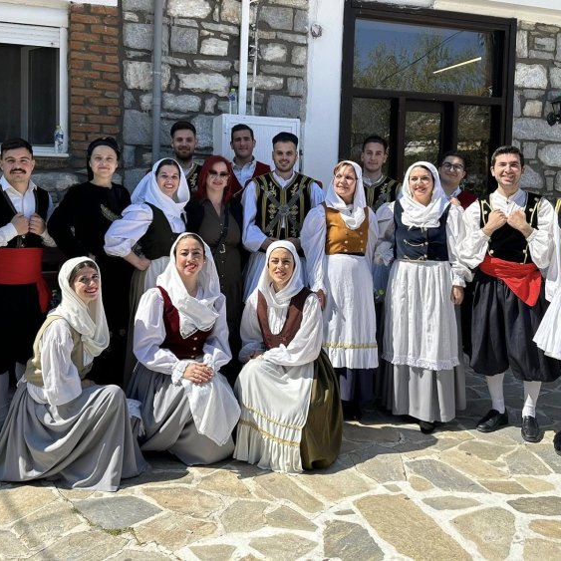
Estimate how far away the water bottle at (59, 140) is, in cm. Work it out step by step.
Opposite edges: (58, 124), (61, 153)
Physical span ≈ 23.1 cm
Span in pixels = √((61 - 58)² + (153 - 124)²) = 29 px
Focal length ≈ 690 px
Distance = focal length · physical span / span in pixels = 690 · 23.1 / 29 = 549.6 cm
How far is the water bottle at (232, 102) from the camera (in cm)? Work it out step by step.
Opposite edges: (232, 87), (232, 114)
Physical span ≈ 22.7 cm
Span in pixels = 114 - 87 = 27 px
Distance = focal length · physical span / span in pixels = 690 · 22.7 / 27 = 580.1 cm
